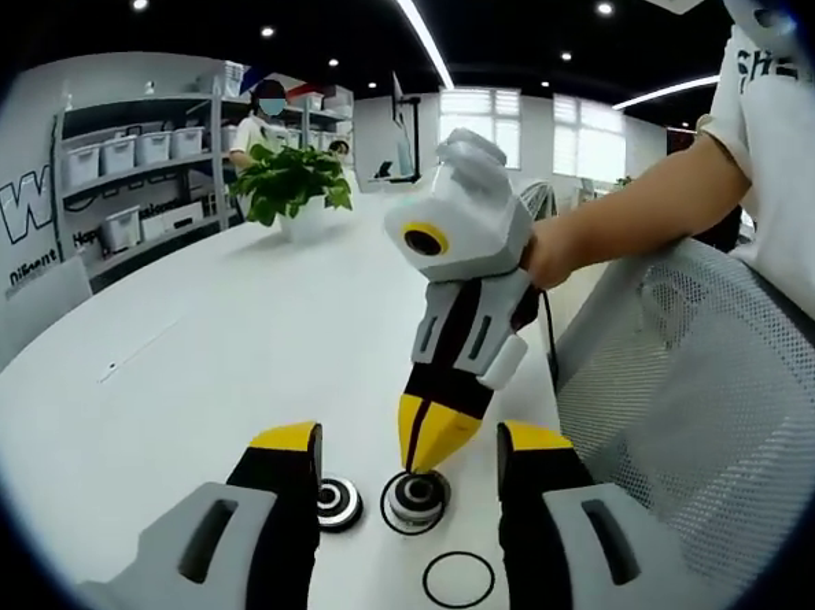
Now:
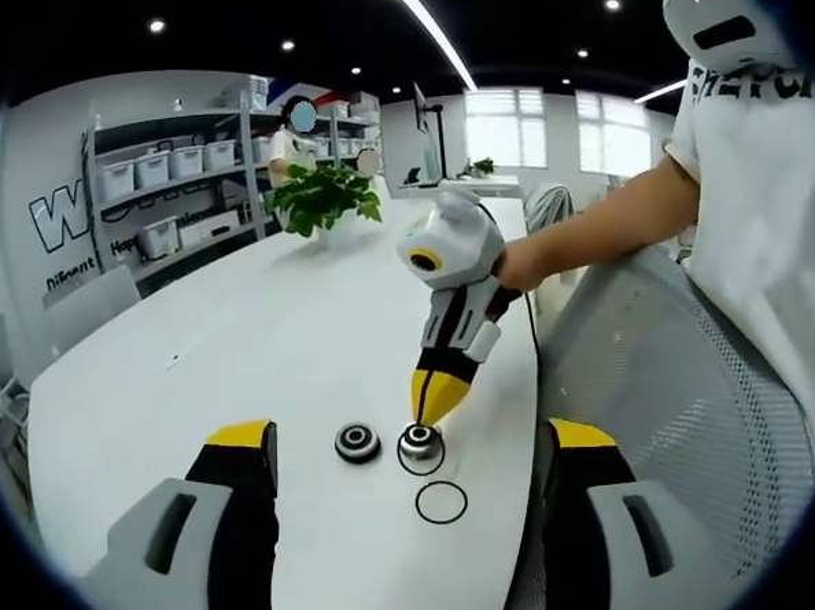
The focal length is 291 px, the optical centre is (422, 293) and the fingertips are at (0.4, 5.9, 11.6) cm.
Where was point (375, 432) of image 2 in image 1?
[354, 489]
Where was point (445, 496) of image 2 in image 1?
[463, 572]
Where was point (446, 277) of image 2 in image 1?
[454, 265]
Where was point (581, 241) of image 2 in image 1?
[615, 227]
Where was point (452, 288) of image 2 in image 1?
[458, 281]
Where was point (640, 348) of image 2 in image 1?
[681, 360]
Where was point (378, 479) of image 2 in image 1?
[363, 552]
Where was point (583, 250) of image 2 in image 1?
[618, 237]
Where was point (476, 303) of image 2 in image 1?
[497, 307]
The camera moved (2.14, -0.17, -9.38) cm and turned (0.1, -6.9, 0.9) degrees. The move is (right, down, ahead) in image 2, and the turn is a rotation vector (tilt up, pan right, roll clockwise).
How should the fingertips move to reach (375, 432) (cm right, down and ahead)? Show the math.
Same point in image 1: (354, 489)
Lens distortion: too large to triangulate
Depth: about 25.9 cm
Right of the camera: about -4.6 cm
Down from the camera: about 13.6 cm
From the fingertips = (right, down, depth) - fingertips = (-4.6, 13.6, 25.9) - (0.4, 5.9, 11.6) = (-5.0, 7.7, 14.3) cm
Between the fingers? no
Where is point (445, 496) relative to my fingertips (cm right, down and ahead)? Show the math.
Same point in image 1: (463, 572)
Lens distortion: too large to triangulate
Depth: about 20.7 cm
Right of the camera: about 2.0 cm
Down from the camera: about 17.7 cm
From the fingertips = (right, down, depth) - fingertips = (2.0, 17.7, 20.7) - (0.4, 5.9, 11.6) = (1.6, 11.8, 9.1) cm
Between the fingers? no
